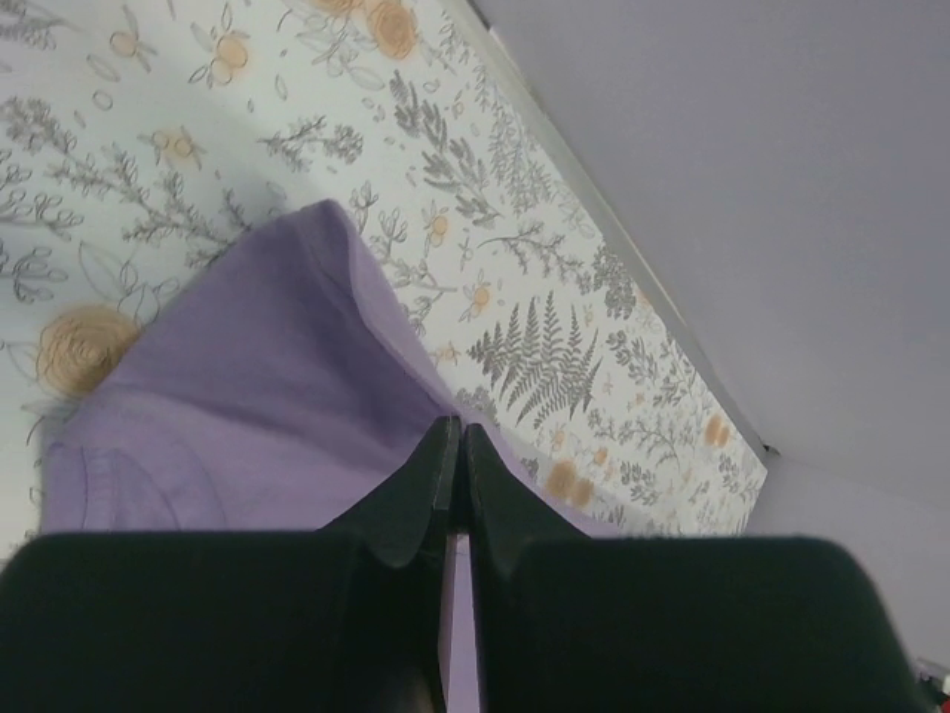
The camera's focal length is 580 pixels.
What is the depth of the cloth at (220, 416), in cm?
26.1
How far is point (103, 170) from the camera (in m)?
0.223
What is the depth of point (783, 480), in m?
0.885
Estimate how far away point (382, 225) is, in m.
0.315
